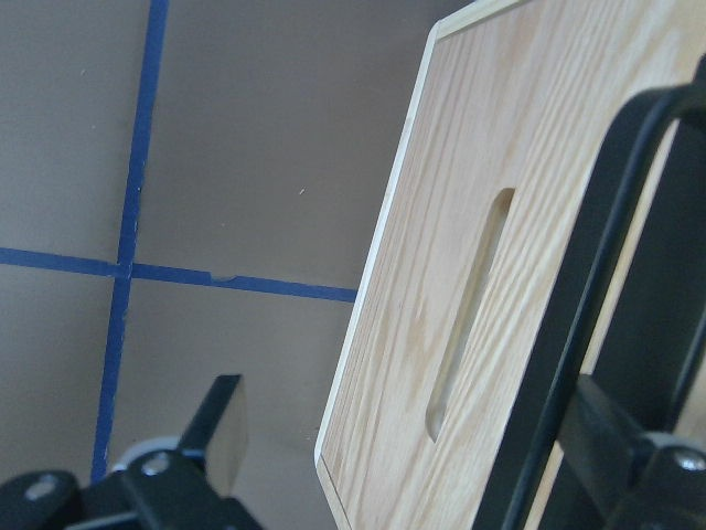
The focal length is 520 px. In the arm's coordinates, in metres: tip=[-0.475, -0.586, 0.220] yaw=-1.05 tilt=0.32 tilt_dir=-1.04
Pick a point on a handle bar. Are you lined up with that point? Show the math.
Handle bar: at (618, 221)
Going straight down, the gripper lands at: (286, 259)
Error right in the image: about 0.038 m
Error up in the image: about 0.054 m
Image right, in the arm's axes = (cos(yaw), sin(yaw)) = (cos(-1.05), sin(-1.05)) = (0.498, -0.867)
Image up, in the arm's axes = (-sin(yaw), cos(yaw)) = (0.867, 0.498)
Move = error right * image right + error up * image up = 0.038 * (0.498, -0.867) + 0.054 * (0.867, 0.498) = (0.066, -0.006) m
New position = tip + move = (-0.475, -0.586) + (0.066, -0.006) = (-0.409, -0.592) m
Distance to move = sqrt(0.066^2 + (-0.006)^2) = 0.066 m
Lined up (within 0.02 m)? 0.066 >= 0.02, so no
